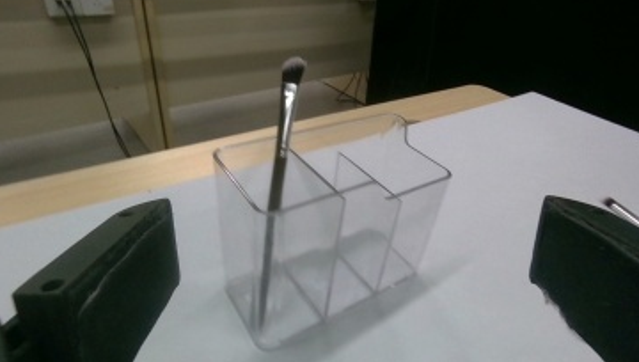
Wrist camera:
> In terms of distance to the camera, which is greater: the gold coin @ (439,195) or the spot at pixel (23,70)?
Not in this picture
> Work out how far the spot at pixel (609,153) is from the spot at pixel (320,157). Measure in cm.
41.7
> Does the photo show a makeup brush?
Yes
> how far is the spot at pixel (512,45) from the spot at pixel (359,157) in real life
Measure in cm.
114.2
